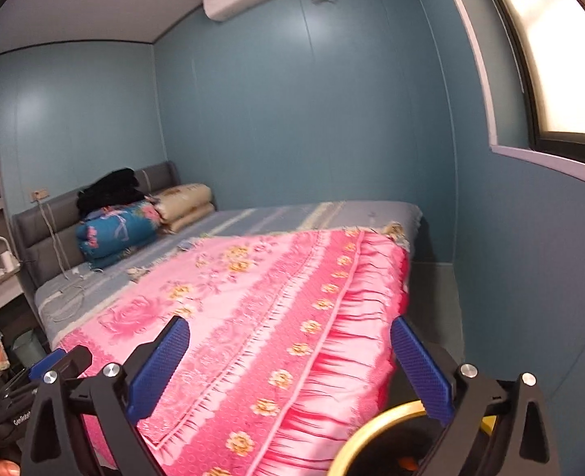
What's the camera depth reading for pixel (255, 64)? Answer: 5.5 ft.
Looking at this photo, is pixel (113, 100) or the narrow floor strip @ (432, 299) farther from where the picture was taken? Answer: Pixel (113, 100).
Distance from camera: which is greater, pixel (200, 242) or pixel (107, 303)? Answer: Pixel (200, 242).
